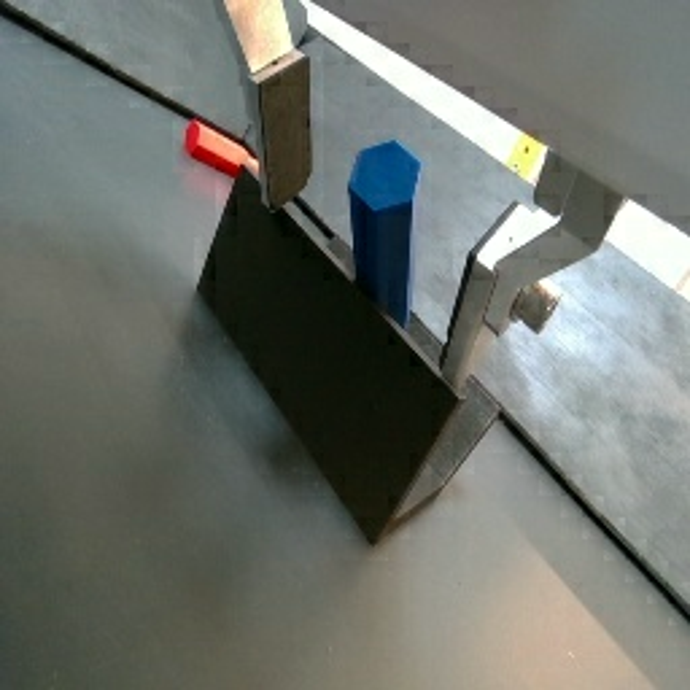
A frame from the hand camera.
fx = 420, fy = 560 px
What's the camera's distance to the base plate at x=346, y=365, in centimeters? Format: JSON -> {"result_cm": 15.0}
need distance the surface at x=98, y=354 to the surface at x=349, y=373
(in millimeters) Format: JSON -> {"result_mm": 80}
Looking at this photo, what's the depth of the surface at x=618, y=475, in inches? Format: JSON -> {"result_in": 12.3}
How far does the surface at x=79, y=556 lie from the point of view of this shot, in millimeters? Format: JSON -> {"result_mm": 85}
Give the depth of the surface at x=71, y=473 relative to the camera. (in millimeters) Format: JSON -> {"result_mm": 97}
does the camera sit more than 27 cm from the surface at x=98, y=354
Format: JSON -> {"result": false}
